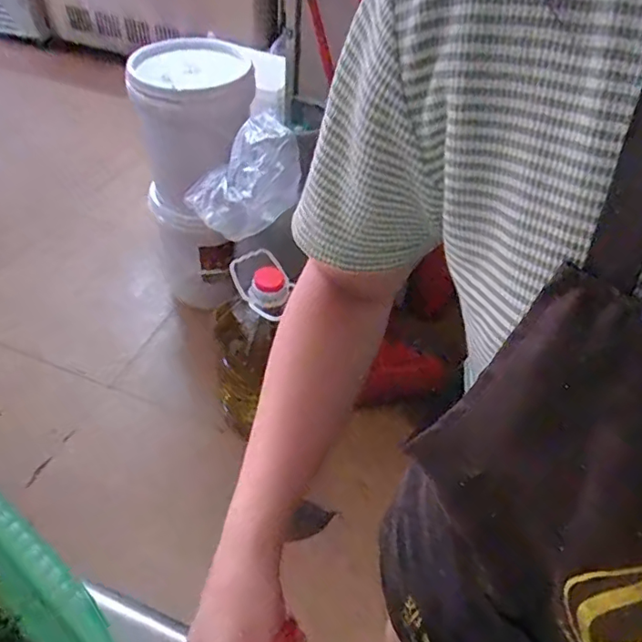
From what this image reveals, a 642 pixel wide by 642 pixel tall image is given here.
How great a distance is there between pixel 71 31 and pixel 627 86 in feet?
8.906

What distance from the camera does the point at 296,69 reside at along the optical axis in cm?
129.1

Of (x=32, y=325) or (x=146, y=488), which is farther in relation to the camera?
(x=32, y=325)

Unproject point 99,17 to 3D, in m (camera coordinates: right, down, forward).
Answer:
(-0.955, -1.308, 2.364)

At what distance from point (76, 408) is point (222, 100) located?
0.873 metres

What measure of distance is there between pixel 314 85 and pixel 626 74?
4.141 feet

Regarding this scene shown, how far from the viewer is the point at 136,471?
1.377 m

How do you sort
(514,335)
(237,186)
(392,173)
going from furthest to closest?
(237,186), (392,173), (514,335)

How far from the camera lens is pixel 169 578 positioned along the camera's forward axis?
1.271m

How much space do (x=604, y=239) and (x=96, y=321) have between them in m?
1.616

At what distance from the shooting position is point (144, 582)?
1.254 meters

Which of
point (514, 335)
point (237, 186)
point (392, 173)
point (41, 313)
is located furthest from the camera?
point (41, 313)

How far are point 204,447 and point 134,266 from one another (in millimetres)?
613

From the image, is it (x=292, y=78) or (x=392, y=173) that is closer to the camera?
(x=392, y=173)

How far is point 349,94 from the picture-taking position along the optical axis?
278 mm

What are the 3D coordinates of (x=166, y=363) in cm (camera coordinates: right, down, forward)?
(-45.7, 12.6, 161.3)

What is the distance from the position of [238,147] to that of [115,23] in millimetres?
1794

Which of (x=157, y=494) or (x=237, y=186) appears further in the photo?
(x=157, y=494)

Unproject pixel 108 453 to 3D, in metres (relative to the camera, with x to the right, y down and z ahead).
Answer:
(-0.536, 0.336, 1.379)

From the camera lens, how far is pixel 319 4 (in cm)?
118.3

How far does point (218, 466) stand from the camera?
57.57 inches

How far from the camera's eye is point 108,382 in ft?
4.945

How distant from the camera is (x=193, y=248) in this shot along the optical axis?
1.757m
